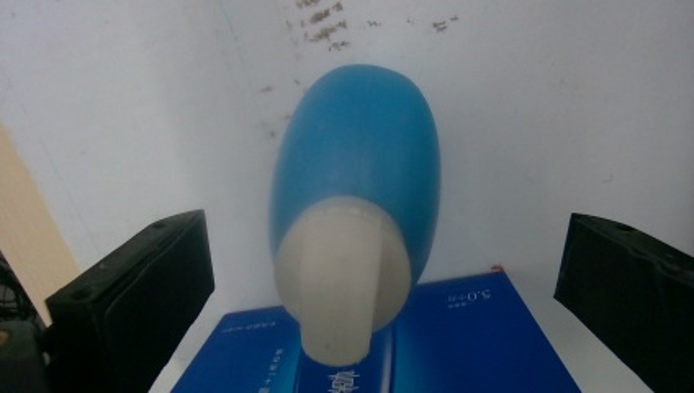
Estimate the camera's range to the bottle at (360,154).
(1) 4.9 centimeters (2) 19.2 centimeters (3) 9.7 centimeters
(3)
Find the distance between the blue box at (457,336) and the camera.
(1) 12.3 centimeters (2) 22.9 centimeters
(2)
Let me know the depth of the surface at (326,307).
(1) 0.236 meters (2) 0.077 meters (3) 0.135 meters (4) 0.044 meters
(2)
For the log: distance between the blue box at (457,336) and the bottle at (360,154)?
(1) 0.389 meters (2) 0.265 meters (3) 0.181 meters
(3)
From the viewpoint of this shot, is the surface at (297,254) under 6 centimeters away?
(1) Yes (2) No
(2)
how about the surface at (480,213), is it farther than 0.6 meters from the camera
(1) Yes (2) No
(2)
